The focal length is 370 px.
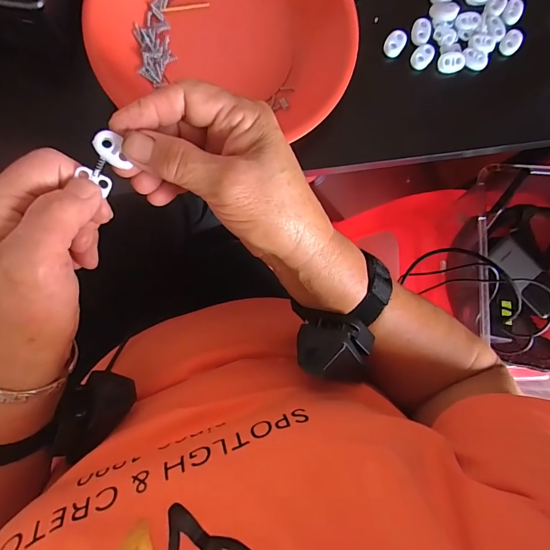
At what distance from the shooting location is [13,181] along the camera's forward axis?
0.587ft

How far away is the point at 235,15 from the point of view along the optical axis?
0.299 meters

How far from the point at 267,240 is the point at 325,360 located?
8.1cm

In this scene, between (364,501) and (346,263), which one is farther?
(346,263)

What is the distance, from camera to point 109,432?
0.236 metres

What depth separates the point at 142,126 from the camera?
19.9 centimetres

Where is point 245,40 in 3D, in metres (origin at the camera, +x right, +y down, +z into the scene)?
(-0.024, -0.188, 0.300)

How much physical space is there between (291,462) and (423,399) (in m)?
0.160

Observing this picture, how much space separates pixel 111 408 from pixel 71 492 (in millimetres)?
52

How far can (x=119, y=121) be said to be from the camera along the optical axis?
196mm

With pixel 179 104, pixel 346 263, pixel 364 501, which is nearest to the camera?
pixel 364 501

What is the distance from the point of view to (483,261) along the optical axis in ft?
1.503

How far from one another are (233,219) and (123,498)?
0.494 feet

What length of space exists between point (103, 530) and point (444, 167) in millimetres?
1112

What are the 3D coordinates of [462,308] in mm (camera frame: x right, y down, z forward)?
(297, 53, 594)

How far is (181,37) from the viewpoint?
294 mm

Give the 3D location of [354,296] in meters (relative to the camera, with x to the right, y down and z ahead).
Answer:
(0.051, 0.014, 0.242)

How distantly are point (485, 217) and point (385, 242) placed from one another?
290mm

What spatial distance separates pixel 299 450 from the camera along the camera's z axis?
0.189m

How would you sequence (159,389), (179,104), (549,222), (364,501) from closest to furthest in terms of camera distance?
(364,501)
(179,104)
(159,389)
(549,222)

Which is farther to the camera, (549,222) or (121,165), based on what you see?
(549,222)

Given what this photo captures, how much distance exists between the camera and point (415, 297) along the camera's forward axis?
11.26 inches

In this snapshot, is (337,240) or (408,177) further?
(408,177)
